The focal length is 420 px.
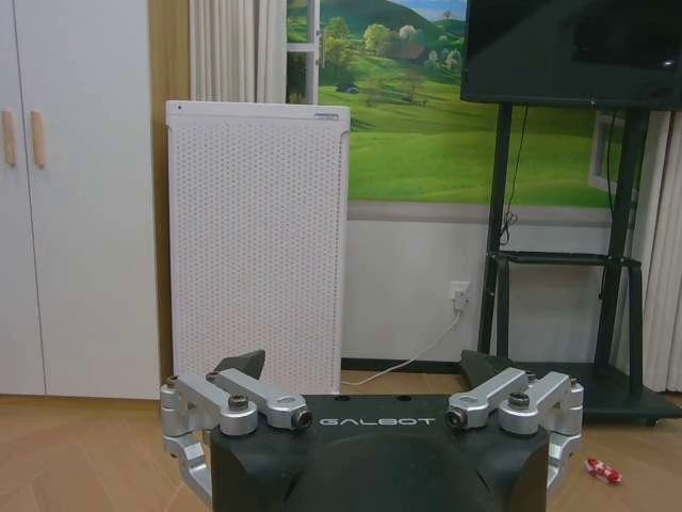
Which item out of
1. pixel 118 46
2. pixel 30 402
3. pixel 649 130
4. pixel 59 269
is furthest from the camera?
pixel 649 130

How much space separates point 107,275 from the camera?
4.582ft

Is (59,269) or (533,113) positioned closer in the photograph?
(59,269)

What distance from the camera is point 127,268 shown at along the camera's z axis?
4.563 feet

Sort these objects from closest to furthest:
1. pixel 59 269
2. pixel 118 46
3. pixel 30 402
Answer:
1. pixel 118 46
2. pixel 59 269
3. pixel 30 402

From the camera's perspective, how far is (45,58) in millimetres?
1291

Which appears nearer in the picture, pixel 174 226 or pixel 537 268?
pixel 174 226

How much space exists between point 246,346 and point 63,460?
62.4 centimetres

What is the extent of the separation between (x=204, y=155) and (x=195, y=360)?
0.68 m

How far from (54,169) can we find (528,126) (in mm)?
1790

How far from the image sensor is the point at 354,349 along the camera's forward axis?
195.0 cm

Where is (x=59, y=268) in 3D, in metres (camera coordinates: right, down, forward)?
(-0.949, 0.024, 1.396)

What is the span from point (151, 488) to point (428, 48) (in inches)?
72.57

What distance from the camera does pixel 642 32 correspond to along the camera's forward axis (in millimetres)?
1477

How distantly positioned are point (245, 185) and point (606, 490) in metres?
1.41

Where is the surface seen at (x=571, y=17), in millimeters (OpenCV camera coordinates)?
(810, -859, 1463)

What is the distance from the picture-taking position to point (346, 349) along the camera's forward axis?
1950 millimetres

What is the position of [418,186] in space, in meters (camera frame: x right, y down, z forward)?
(0.331, -0.326, 1.820)

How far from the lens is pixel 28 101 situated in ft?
4.30

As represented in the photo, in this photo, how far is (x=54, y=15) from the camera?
1.27m

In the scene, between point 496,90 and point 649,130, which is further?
point 649,130

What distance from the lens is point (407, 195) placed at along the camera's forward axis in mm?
1827

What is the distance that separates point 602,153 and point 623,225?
0.33 metres
